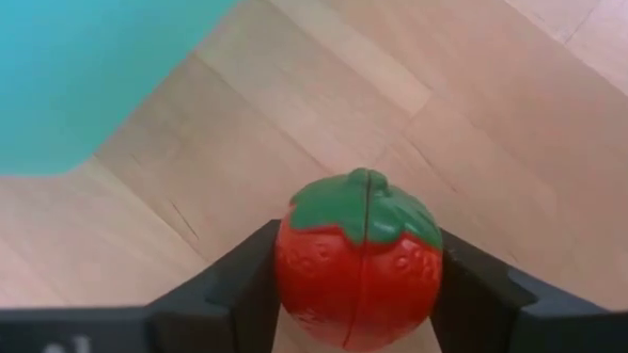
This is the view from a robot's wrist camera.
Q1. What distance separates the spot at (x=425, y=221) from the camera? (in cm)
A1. 8.1 centimetres

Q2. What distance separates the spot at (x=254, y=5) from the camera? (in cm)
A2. 12.8 centimetres

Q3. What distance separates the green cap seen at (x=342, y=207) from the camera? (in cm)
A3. 8.1 centimetres

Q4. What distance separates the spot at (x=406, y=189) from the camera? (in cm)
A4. 11.9 centimetres

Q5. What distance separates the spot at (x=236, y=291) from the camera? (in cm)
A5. 6.3 centimetres

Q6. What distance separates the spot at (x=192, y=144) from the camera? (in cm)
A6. 12.1 centimetres

